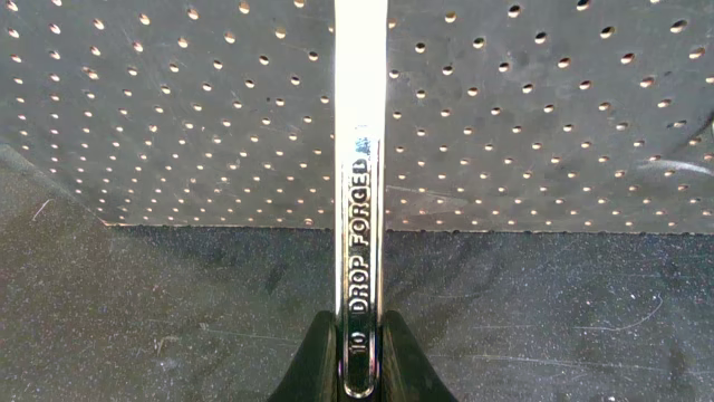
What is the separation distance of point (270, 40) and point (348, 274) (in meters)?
0.137

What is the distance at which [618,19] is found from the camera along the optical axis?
14.8cm

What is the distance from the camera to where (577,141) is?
0.201 metres

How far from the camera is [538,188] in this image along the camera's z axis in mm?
235

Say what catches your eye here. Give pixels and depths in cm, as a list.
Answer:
- wrench [362, 168]: 8.1 cm

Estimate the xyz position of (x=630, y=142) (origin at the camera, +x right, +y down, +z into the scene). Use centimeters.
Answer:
(15.5, -3.3, 19.7)

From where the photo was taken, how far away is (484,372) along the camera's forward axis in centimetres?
23.1

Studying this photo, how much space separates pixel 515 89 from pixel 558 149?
2.06 inches

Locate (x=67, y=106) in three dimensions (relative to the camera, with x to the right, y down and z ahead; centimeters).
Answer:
(-18.0, -6.1, 22.9)

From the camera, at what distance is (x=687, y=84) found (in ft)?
0.545

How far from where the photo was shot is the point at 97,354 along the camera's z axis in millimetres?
284

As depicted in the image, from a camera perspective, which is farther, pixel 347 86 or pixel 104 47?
pixel 104 47

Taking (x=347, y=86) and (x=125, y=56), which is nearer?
(x=347, y=86)

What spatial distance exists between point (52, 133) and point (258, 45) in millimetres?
183

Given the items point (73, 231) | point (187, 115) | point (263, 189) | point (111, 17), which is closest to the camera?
point (111, 17)

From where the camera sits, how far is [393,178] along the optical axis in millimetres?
245

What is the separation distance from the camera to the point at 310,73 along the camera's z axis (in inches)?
7.36
